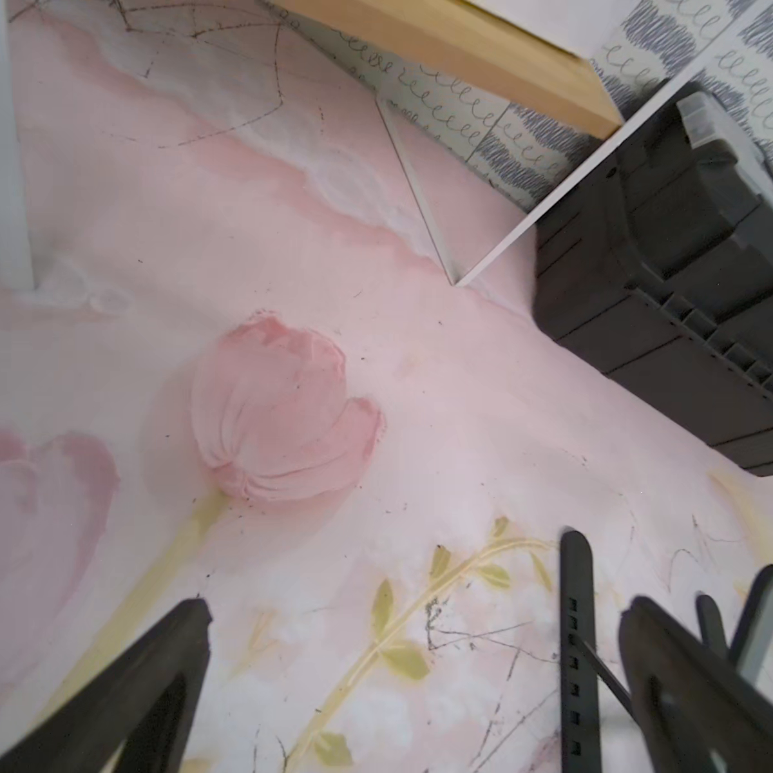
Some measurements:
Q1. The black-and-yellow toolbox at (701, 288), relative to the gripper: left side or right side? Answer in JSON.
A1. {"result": "right"}

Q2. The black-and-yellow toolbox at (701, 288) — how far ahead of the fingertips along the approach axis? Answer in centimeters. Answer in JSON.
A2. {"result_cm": 26.8}

